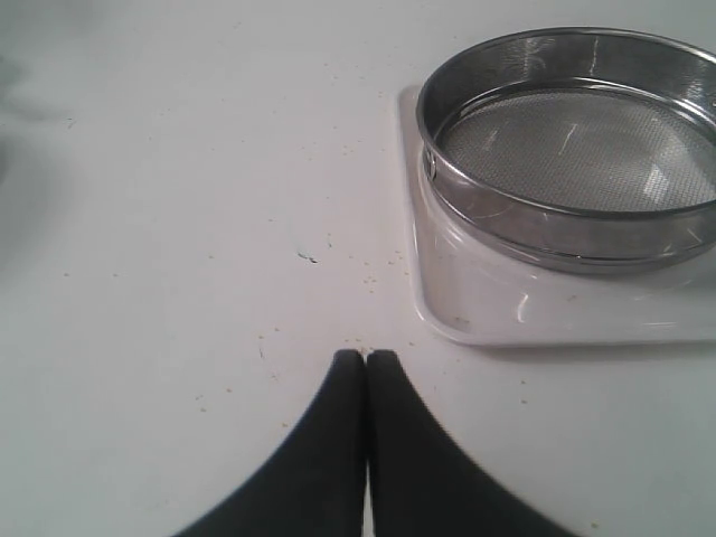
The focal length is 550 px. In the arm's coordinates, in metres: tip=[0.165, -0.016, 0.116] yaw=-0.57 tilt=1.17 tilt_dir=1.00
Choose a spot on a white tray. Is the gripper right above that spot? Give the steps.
White tray: at (481, 297)
Spot straight below the gripper: below the image
Error right in the image ≈ 0.067 m
Error up in the image ≈ 0.132 m
Image right, in the arm's axes = (cos(yaw), sin(yaw)) = (cos(-0.57), sin(-0.57)) = (0.842, -0.540)
Image up, in the arm's axes = (-sin(yaw), cos(yaw)) = (0.540, 0.842)
Move = error right · image right + error up · image up = 0.067 · (0.842, -0.540) + 0.132 · (0.540, 0.842) = (0.128, 0.075) m
New position = tip + move = (0.165, -0.016) + (0.128, 0.075) = (0.293, 0.059) m
Length of the move = √(0.128² + 0.075²) = 0.148 m
Lined up (within 0.02 m)? 0.148 ≥ 0.02, so no
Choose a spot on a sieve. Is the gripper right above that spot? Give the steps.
Sieve: at (571, 137)
Spot straight below the gripper: below the image
Error right in the image ≈ 0.151 m
Error up in the image ≈ 0.272 m
Image right, in the arm's axes = (cos(yaw), sin(yaw)) = (cos(-0.57), sin(-0.57)) = (0.842, -0.540)
Image up, in the arm's axes = (-sin(yaw), cos(yaw)) = (0.540, 0.842)
Move = error right · image right + error up · image up = 0.151 · (0.842, -0.540) + 0.272 · (0.540, 0.842) = (0.274, 0.147) m
New position = tip + move = (0.165, -0.016) + (0.274, 0.147) = (0.439, 0.131) m
Length of the move = √(0.274² + 0.147²) = 0.311 m
Lined up (within 0.02 m)? 0.311 ≥ 0.02, so no
